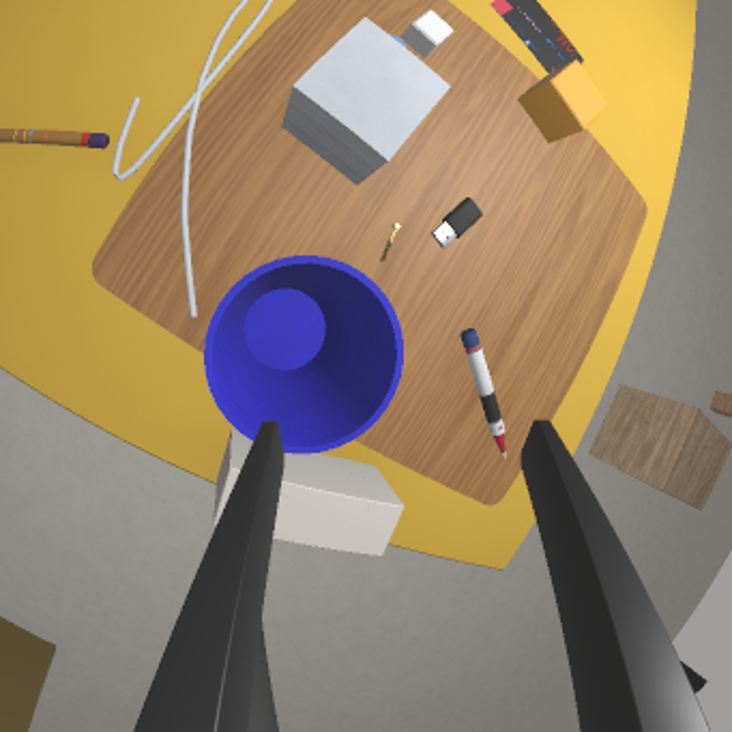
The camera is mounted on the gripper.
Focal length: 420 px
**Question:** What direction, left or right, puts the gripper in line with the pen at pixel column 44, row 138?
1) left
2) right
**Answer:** 1) left

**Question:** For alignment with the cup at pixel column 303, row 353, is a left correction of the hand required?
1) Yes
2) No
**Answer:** 1) Yes

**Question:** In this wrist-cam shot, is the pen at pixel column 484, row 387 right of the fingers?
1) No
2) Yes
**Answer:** 2) Yes

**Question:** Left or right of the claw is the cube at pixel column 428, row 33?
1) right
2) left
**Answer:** 1) right

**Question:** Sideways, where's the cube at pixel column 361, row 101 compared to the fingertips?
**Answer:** Left 1.1 centimeters.

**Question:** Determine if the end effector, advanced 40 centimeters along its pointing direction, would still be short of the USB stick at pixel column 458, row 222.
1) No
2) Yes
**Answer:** 1) No

